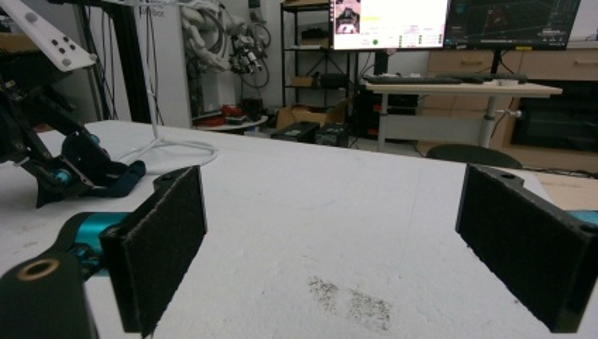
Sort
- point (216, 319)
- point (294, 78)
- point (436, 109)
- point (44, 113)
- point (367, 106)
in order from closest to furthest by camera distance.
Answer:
point (216, 319) → point (44, 113) → point (436, 109) → point (367, 106) → point (294, 78)

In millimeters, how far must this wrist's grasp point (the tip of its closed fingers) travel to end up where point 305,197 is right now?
199

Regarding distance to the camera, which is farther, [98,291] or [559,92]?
[559,92]

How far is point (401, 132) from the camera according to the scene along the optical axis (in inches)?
73.70

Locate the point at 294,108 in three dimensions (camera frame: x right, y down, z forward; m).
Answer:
(-0.043, -0.589, 2.970)

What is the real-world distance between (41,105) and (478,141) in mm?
1963

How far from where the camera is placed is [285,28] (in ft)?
10.38

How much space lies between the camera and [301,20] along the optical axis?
309.9 centimetres

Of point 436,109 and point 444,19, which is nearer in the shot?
point 444,19

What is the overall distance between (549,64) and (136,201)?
98.80 inches

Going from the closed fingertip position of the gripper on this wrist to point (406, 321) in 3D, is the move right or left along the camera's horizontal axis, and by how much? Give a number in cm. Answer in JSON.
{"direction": "right", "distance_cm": 5.0}

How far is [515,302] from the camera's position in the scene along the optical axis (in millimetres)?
176

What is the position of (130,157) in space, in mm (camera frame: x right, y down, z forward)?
(-236, -16, 428)

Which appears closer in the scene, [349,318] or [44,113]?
[349,318]

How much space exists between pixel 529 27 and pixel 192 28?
221.2 centimetres

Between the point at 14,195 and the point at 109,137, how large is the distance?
239 mm

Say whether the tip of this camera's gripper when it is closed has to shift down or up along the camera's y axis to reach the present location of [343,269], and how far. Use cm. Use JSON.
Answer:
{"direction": "down", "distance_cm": 6.0}

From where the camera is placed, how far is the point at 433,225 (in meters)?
0.26

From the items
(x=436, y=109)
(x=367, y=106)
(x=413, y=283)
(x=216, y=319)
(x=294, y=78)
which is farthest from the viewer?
(x=294, y=78)

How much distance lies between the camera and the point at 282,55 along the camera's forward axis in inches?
122.35

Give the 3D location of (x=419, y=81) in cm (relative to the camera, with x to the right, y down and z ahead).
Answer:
(57.3, -41.6, 144.8)

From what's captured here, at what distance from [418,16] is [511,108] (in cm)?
111.8

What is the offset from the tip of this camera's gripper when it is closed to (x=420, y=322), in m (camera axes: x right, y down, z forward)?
(0.057, 0.076, 0.051)

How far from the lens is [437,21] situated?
61.53 inches

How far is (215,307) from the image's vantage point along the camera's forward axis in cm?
17.4

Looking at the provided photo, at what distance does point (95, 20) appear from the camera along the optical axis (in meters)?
1.25

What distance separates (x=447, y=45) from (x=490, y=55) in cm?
72.8
